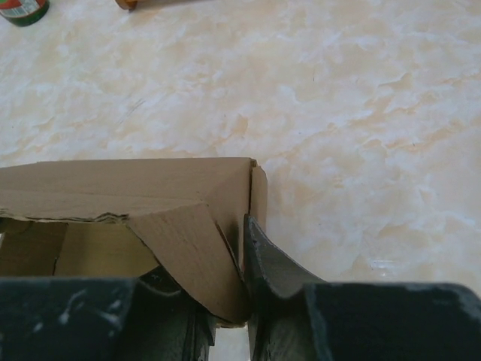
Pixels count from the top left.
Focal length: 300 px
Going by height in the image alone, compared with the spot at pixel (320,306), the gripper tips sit higher.
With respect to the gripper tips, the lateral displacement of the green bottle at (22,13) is 0.27 metres to the left.
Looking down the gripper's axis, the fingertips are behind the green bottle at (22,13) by 0.32 metres.
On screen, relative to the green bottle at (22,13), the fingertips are lower.
